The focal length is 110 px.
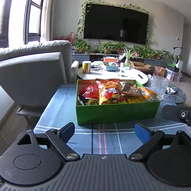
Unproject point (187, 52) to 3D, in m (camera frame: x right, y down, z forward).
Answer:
(3.247, -1.590, 2.694)

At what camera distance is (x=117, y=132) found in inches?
11.48

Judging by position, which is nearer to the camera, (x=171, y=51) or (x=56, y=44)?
(x=56, y=44)

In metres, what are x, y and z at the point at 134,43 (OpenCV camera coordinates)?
(0.931, -1.305, 2.400)

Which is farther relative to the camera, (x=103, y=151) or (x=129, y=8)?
(x=129, y=8)

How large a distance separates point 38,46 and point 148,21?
277.4cm

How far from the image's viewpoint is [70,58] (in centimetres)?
69.7

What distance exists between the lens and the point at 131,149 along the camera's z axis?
0.24 metres

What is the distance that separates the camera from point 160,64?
2453 mm

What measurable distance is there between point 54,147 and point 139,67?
2379mm

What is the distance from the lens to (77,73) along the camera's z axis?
1.05 meters

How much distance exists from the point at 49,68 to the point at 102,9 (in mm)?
2311

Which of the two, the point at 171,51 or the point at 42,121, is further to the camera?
the point at 171,51

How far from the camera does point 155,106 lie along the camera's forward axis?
32.0cm

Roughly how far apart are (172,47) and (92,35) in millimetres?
2392

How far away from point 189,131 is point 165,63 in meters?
2.93

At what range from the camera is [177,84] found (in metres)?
2.14

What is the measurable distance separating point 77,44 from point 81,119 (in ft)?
7.50

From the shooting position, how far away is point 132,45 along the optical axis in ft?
8.01

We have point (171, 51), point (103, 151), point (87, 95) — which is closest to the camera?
point (103, 151)

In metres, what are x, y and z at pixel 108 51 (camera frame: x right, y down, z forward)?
(0.278, -0.989, 2.324)

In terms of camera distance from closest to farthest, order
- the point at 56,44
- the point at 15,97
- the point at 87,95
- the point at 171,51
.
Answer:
the point at 87,95 < the point at 56,44 < the point at 15,97 < the point at 171,51

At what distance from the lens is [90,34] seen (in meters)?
2.24
